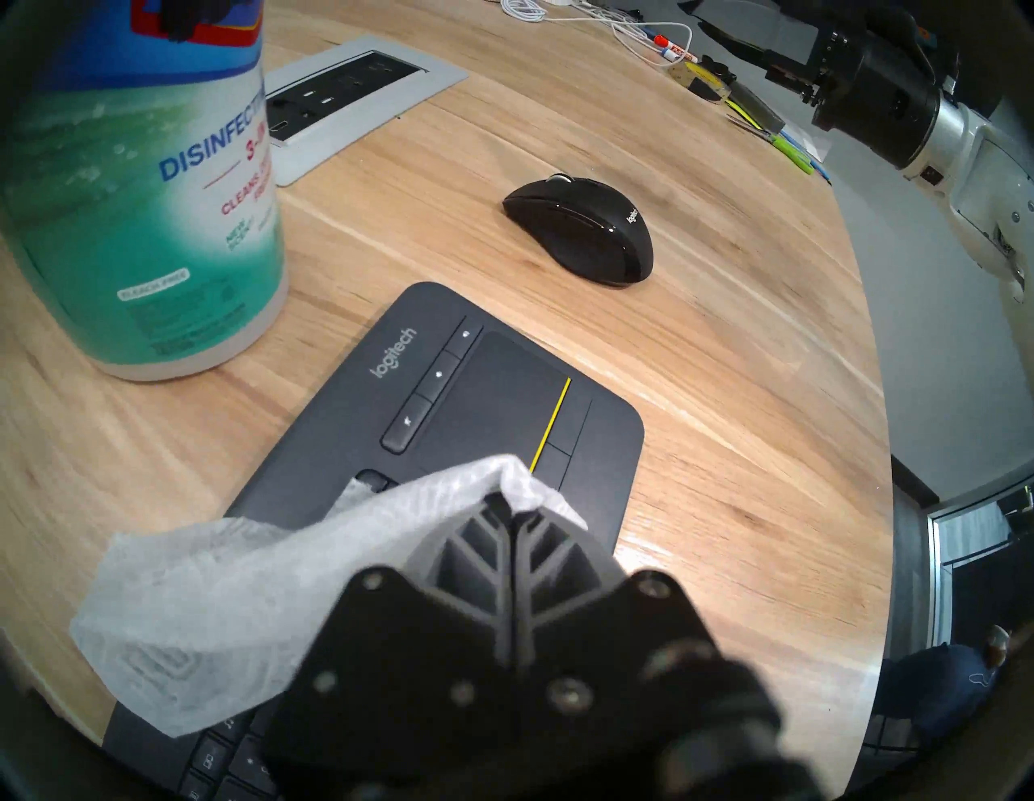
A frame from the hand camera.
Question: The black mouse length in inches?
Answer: 3.6 inches

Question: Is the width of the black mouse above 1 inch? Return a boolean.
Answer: True

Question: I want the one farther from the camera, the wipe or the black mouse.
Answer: The black mouse

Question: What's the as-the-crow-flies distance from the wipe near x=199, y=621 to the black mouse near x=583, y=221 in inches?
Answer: 10.2 inches

